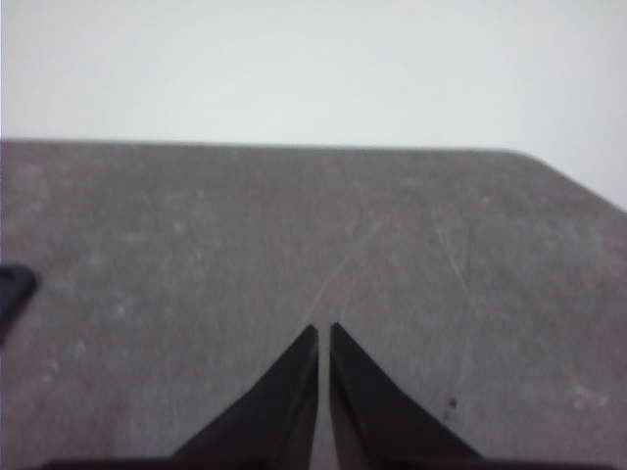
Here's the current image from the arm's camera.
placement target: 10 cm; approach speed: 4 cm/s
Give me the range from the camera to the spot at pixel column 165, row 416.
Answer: 26 centimeters
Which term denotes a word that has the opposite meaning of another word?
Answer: An antonym
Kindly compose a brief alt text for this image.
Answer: Gripper tips above a speckled grey surface
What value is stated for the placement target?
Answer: 10 cm
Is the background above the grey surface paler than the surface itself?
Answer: Yes, the background is paler than the surface.
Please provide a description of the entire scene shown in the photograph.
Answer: The photograph shows a broad, dark grey surface with faint lighter specks and streaks, set against a plain pale background. Dark, pointed shapes, apparently the fingers of a gripper, rise from the bottom edge. Part of a dark object with a rounded corner is visible at the left edge.
